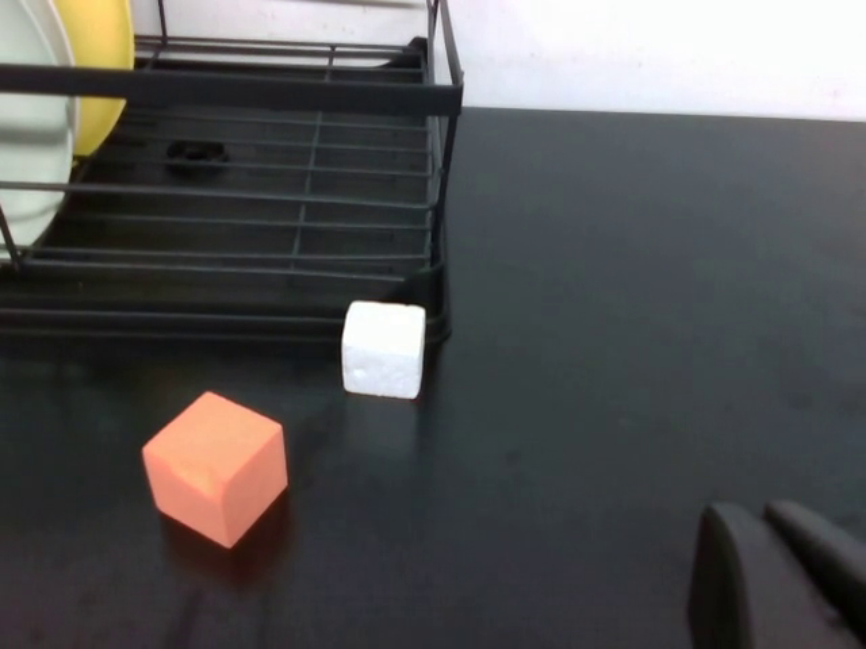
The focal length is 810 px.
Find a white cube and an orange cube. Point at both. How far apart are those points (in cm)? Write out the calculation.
White cube: at (386, 349), depth ≈ 31.7 cm
Orange cube: at (218, 467), depth ≈ 25.8 cm
Difference across the image ≈ 6.2 cm
Depth difference = 31.7 - 25.8 = 5.9 cm
Total distance = √(difference across the image² + depth difference²) = √(6.2² + 5.9²) = 8.6 cm
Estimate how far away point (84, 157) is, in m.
0.385
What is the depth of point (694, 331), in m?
0.383
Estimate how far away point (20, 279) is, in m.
0.353
